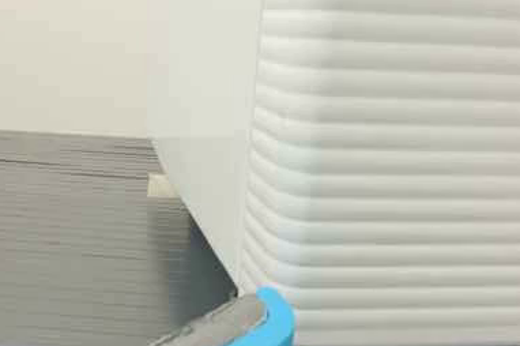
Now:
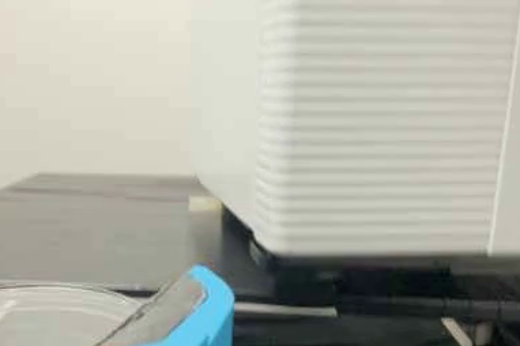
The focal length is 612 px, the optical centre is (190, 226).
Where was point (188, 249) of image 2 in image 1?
[145, 268]
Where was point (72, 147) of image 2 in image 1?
[10, 99]
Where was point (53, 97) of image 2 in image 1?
out of view
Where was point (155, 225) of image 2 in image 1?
[104, 220]
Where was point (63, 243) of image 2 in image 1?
out of view
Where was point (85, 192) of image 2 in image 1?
[19, 162]
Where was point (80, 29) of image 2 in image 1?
out of view
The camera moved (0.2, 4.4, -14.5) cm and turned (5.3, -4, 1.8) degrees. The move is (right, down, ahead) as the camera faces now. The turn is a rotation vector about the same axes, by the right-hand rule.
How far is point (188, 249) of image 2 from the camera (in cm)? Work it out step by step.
Match in image 1: (145, 268)
Lens distortion: small
Without the rotation = (145, 268) rotated by (-5.3, 4, -1.8) degrees = (190, 326)
Shift in y = 326 - 249 = 77 px
Pixels from centre = 326 - 226 = 100 px
Depth = (focal length · move down - pixels from centre · move ahead) / shift = (612 · 4.4 - 100 · (-14.5)) / 77 = (2692.8 - (-1450)) / 77 = 4142.8 / 77 = 53.8 cm
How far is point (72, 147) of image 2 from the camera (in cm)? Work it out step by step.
Match in image 1: (10, 99)
Lens distortion: small
Without the rotation = (10, 99) rotated by (-5.3, 4, -1.8) degrees = (55, 164)
Shift in x = 55 - 72 = -17 px
Pixels from centre = 55 - 190 = -135 px
Depth = (focal length · move right - pixels from centre · move ahead) / shift = (612 · 0.2 - (-135) · (-14.5)) / (-17) = (122.4 - 1957.5) / (-17) = -1835.1 / (-17) = 107.9 cm
